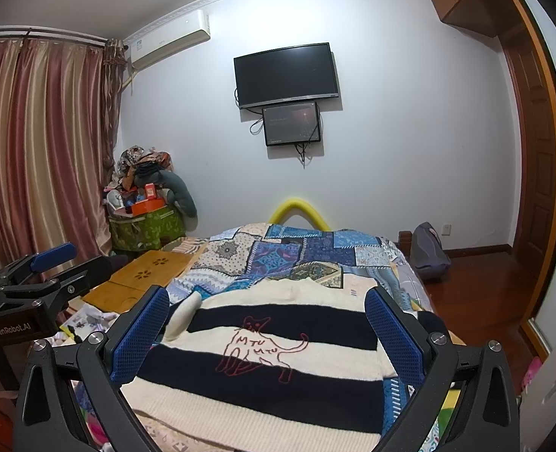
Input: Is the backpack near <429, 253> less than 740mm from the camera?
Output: no
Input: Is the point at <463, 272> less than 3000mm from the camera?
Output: yes
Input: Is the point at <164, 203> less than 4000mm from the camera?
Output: yes
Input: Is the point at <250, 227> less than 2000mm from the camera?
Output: yes
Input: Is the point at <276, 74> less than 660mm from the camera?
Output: no
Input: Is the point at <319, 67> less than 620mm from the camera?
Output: no
